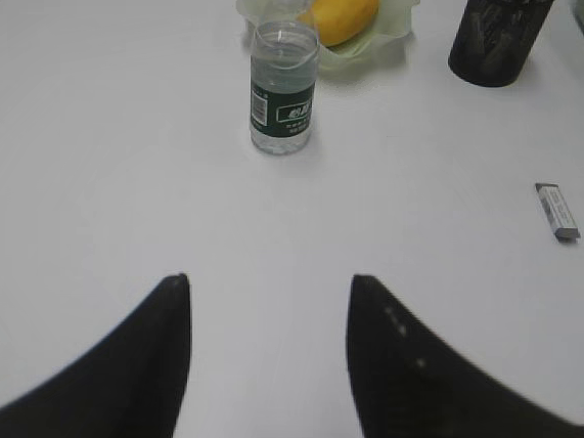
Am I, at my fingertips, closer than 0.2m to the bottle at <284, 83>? no
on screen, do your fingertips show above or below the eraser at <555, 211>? below
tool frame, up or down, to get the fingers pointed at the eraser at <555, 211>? down
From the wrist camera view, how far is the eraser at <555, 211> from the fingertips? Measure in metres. 0.400
